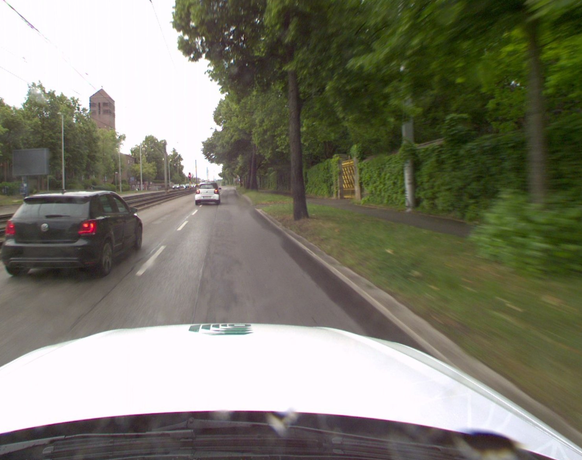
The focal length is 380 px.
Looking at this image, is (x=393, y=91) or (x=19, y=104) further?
(x=19, y=104)

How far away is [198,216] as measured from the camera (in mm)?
16296

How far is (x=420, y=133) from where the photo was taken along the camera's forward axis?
18203mm

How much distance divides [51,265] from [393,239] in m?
5.98

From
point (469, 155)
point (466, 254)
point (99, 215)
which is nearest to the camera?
point (99, 215)

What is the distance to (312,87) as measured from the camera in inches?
466

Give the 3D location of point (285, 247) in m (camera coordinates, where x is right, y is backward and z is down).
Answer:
(-0.21, -8.95, 0.37)

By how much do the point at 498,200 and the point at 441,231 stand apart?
15.4ft

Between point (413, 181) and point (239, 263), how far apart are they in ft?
34.3

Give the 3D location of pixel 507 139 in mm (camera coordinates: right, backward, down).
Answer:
(5470, -11014, -2383)

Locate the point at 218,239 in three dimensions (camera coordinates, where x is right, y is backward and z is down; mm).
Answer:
(-1947, -9996, 245)

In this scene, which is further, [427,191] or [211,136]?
[211,136]

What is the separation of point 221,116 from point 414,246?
117 feet

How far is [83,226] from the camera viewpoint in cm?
500

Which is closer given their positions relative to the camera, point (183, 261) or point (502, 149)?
point (183, 261)

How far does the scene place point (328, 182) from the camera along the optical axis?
27293mm

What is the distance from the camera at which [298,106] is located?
1230 cm

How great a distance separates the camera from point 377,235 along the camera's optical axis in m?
9.11

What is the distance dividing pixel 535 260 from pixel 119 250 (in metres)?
6.35

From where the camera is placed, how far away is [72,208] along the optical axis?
5012 millimetres

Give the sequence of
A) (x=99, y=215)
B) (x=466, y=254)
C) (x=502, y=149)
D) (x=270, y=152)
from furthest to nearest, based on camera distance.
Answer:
1. (x=270, y=152)
2. (x=502, y=149)
3. (x=466, y=254)
4. (x=99, y=215)

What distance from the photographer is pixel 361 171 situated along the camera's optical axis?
70.7 ft

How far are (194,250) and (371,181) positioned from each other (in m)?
13.5
